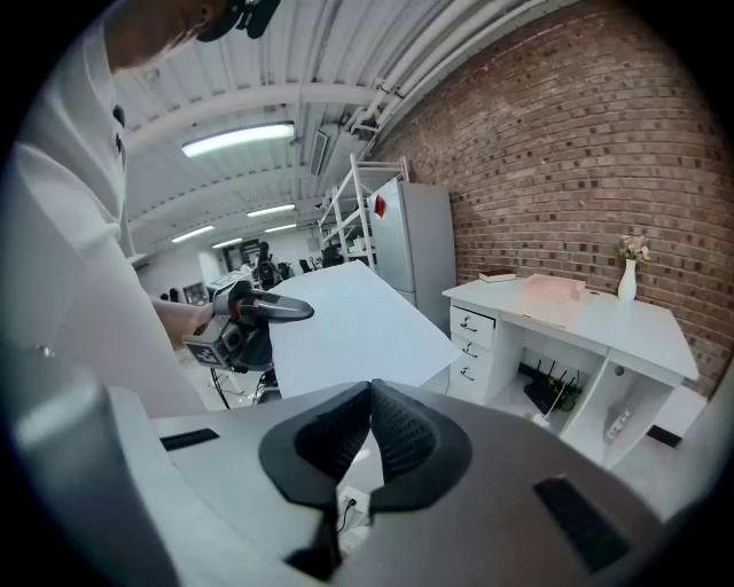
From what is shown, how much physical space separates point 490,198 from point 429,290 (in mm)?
924

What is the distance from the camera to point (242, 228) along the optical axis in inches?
165.14

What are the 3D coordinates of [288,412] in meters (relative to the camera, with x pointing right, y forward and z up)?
(-0.035, 0.063, -0.052)

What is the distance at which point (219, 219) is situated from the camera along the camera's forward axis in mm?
3880

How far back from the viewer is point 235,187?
293.6cm

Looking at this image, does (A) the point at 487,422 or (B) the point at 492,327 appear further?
(B) the point at 492,327

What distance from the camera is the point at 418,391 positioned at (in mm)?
90

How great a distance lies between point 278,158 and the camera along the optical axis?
2.536 meters

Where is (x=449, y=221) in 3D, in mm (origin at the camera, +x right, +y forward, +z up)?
(741, 1462, 666)

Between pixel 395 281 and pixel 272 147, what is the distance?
3019 millimetres

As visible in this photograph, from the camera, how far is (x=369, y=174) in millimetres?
1774

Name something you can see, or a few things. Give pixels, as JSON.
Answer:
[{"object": "paper", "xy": [345, 322]}]

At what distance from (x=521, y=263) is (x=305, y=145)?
344.4 cm

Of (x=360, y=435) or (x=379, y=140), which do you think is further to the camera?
(x=379, y=140)

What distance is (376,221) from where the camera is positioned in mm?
1580

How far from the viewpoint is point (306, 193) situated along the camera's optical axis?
14.161 feet

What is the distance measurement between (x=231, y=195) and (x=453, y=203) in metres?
4.677

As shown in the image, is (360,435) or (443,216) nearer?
(360,435)
